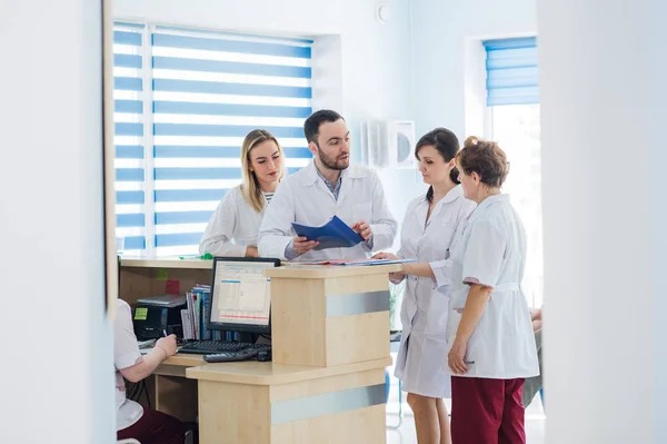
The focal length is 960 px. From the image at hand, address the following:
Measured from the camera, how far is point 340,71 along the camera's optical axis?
6410mm

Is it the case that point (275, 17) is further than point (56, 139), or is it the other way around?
point (275, 17)

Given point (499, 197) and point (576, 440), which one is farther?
point (499, 197)

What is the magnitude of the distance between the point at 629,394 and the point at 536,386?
211 centimetres

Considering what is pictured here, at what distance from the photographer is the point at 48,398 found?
228cm

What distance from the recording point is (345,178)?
4238 mm

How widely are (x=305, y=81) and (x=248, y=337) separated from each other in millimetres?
2884

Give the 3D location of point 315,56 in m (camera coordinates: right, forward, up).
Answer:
(-0.13, 6.59, 1.14)

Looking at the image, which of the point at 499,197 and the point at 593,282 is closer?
the point at 593,282

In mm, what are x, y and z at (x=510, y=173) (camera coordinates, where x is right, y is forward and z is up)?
(1262, 6832, 348)

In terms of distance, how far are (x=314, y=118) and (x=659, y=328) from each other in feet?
6.79

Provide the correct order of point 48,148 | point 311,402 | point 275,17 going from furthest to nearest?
point 275,17, point 311,402, point 48,148

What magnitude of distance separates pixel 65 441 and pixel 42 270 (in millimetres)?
414

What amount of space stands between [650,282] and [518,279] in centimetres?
125

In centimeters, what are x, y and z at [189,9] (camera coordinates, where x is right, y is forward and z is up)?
(-86, 573, 127)

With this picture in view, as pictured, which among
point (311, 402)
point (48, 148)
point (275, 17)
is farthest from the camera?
point (275, 17)

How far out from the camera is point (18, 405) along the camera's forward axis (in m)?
2.24

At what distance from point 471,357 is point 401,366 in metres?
0.64

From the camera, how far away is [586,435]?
2.62 m

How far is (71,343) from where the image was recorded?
7.55 feet

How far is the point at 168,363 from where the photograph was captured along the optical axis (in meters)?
3.91

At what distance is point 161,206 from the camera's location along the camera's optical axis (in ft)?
19.3

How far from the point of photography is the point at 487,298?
11.9 feet
